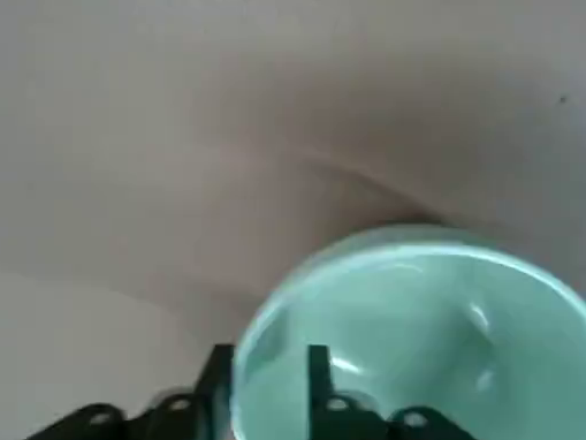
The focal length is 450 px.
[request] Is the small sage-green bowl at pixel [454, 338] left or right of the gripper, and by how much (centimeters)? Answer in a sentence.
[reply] Taken left-right from the claw, the small sage-green bowl at pixel [454, 338] is located 7.2 centimeters to the right.
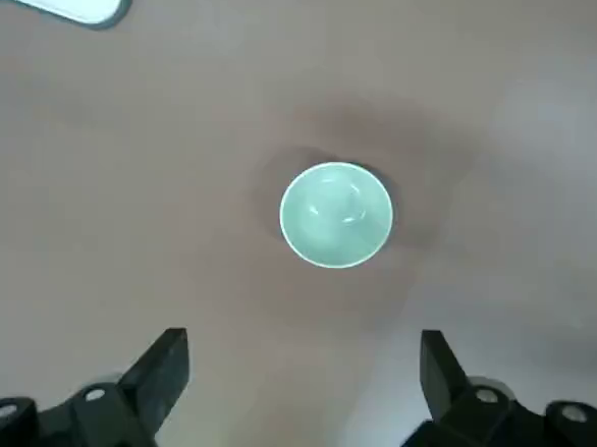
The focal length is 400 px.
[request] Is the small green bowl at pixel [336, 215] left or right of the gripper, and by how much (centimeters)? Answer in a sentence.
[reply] Taken left-right from the claw, the small green bowl is located 1.3 centimeters to the right.
